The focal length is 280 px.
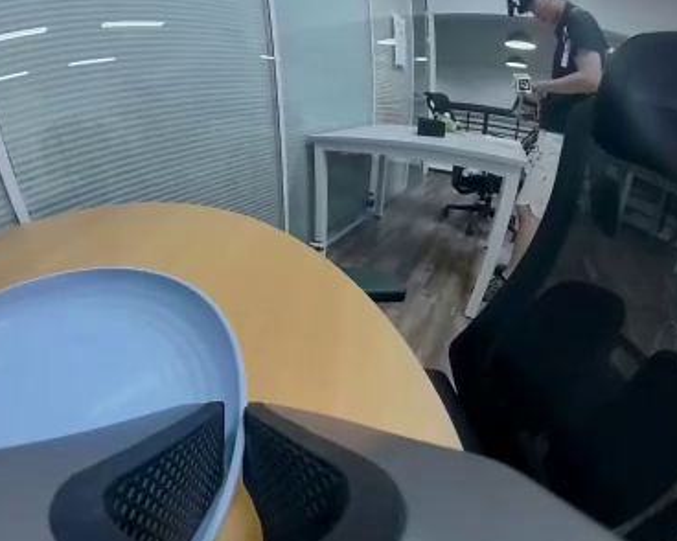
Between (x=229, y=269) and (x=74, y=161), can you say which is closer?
(x=229, y=269)

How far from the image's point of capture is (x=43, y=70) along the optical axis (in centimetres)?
34.1

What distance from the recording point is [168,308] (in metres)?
0.143

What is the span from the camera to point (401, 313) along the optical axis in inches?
55.09

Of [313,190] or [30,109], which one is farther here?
[313,190]

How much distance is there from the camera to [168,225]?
358 millimetres

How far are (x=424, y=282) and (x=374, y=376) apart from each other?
153.7 centimetres

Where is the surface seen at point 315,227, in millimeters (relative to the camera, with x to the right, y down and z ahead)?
(-130, -256, 1660)

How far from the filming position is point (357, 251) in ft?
6.227

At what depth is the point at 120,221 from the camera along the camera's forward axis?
0.366 m

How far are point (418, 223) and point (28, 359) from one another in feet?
8.027

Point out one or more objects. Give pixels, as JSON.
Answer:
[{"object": "person", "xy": [560, 39]}]

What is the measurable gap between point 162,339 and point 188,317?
21mm

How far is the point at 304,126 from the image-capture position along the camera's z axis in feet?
4.392

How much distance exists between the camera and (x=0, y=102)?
274 mm

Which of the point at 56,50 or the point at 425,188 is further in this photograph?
the point at 425,188

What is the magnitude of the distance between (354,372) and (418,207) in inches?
106.42

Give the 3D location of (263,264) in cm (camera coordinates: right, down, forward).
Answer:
(-7.5, -0.7, 27.9)
